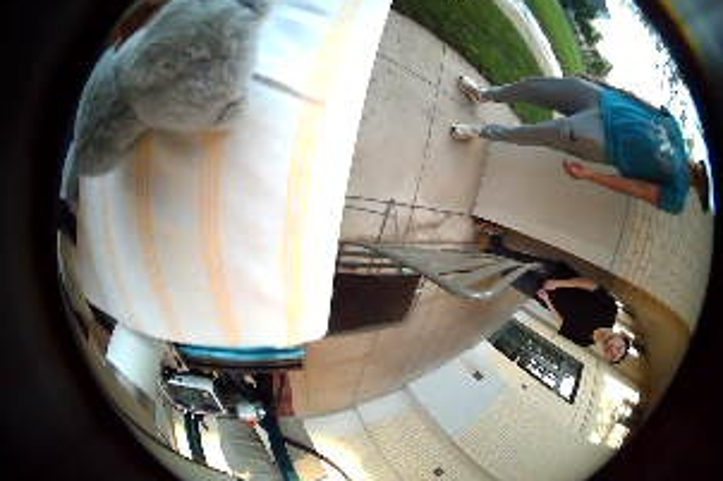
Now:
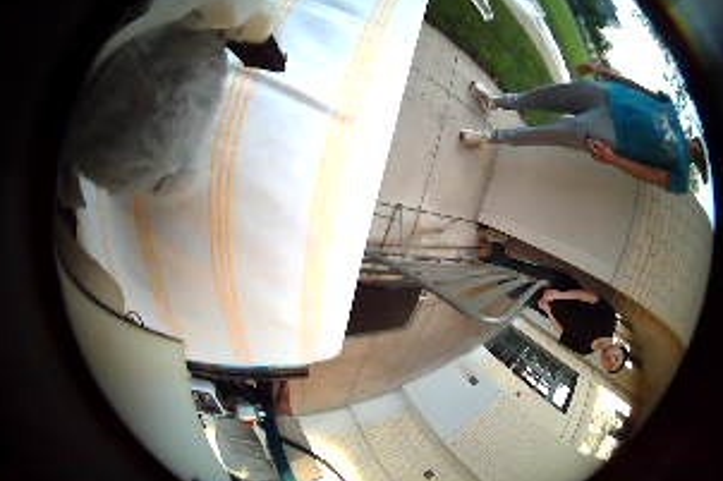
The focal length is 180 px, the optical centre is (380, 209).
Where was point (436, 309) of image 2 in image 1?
[437, 306]
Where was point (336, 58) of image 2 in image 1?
[308, 51]
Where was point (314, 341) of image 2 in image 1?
[299, 320]
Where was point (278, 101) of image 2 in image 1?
[255, 88]
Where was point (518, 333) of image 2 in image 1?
[520, 326]
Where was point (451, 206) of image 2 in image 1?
[445, 201]
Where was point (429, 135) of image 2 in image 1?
[419, 130]
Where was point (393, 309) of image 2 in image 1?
[393, 306]
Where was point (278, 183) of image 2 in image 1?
[258, 161]
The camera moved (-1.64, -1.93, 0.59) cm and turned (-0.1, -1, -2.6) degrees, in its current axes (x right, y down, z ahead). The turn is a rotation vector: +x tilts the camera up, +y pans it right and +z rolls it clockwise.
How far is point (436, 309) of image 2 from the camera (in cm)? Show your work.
In image 1: (437, 306)
Lens distortion: too large to triangulate
Depth by eye: about 158.7 cm
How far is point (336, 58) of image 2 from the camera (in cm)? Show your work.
In image 1: (308, 51)
Lens distortion: too large to triangulate
Depth by eye: about 8.7 cm
